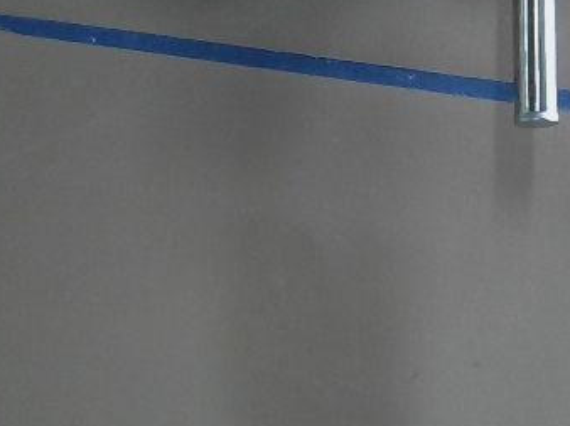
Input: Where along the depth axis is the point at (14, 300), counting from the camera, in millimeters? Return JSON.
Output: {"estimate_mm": 439}
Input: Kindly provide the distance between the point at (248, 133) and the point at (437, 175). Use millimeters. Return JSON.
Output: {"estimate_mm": 100}
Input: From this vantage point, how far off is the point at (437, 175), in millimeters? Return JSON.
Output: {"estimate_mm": 389}
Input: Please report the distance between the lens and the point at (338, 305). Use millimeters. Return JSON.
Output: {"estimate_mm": 402}
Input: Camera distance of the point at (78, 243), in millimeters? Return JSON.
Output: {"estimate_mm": 430}
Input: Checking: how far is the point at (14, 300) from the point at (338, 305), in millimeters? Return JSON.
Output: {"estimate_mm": 177}
